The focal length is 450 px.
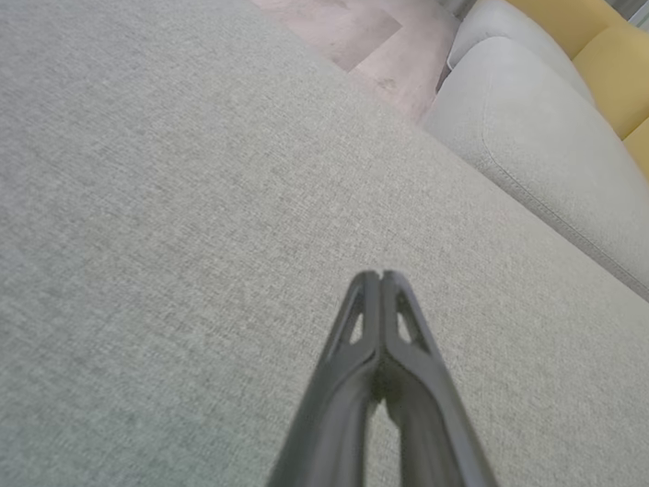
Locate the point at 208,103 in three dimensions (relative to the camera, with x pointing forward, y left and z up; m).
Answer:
(0.230, 0.057, 0.069)

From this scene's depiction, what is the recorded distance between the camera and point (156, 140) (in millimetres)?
195

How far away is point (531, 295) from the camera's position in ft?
0.863

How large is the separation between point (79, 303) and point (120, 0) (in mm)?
201

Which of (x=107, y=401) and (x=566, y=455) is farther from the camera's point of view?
(x=566, y=455)

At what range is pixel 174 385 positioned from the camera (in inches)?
5.33

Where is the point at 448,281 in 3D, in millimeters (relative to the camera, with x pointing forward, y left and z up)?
(230, -65, -20)

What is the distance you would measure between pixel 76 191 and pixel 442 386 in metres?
0.143

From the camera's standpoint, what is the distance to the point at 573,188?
1.943ft

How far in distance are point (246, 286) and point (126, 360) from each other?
0.156ft

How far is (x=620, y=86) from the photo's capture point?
1.644m

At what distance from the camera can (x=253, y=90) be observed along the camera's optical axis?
0.856 feet

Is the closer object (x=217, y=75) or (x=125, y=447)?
(x=125, y=447)

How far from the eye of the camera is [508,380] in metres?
0.202

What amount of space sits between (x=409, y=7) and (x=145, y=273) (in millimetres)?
2730

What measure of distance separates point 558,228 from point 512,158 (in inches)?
4.44

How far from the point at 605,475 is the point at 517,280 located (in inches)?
4.52

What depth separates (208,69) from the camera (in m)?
0.253

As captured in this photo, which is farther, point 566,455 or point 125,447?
point 566,455

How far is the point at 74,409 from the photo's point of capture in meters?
0.121

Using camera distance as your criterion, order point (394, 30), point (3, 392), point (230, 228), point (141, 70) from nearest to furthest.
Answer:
point (3, 392), point (230, 228), point (141, 70), point (394, 30)

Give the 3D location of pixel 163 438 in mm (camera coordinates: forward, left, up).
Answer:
(126, 43, -53)

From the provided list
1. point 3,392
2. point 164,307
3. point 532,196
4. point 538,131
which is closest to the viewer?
point 3,392
